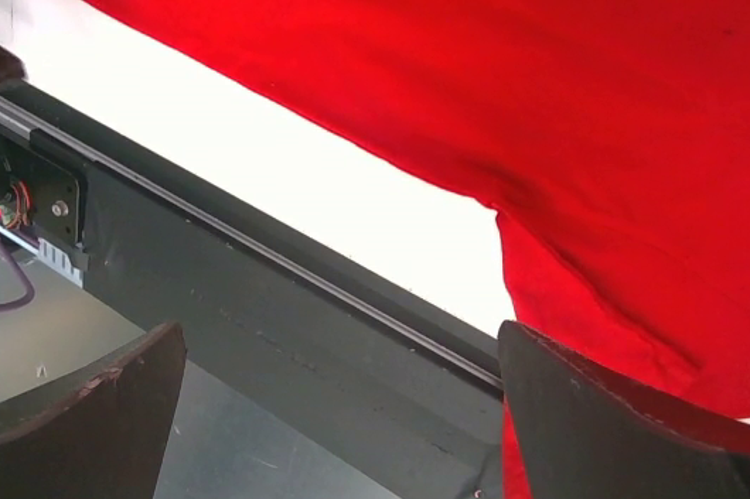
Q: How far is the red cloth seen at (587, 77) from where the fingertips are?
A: ~0.193 metres
